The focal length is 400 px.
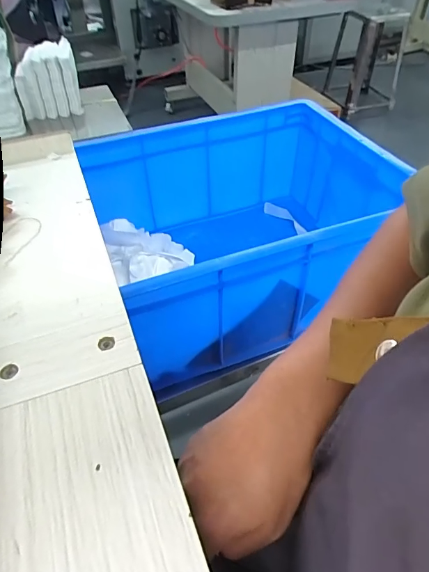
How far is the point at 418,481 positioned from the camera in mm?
122

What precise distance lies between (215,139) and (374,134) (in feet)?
6.67

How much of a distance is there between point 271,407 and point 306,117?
0.61 metres

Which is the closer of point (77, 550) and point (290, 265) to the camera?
point (77, 550)

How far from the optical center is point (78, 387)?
272mm

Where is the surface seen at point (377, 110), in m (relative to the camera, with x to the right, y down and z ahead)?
(1.017, -1.100, 2.520)

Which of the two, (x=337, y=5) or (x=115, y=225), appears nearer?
(x=115, y=225)

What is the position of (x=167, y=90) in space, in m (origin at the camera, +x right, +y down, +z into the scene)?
(-0.302, -1.256, 2.591)

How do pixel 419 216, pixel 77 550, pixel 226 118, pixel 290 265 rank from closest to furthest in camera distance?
pixel 77 550
pixel 419 216
pixel 290 265
pixel 226 118

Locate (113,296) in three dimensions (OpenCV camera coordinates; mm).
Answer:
(-82, 9, 330)

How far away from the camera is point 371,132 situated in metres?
2.42

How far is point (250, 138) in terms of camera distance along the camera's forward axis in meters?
0.72

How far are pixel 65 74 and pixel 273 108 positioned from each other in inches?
40.44

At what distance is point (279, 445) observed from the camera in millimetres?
253

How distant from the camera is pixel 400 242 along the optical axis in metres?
0.32

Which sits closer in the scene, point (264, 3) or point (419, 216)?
point (419, 216)

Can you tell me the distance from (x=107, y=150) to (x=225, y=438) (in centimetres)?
52.1

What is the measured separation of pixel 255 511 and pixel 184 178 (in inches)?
23.70

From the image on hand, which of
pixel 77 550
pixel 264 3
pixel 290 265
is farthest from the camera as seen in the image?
pixel 264 3

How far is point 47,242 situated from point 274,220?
20.18 inches

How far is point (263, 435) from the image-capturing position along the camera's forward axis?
256 mm

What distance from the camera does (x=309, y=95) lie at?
248.5cm

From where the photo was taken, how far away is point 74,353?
0.966 ft
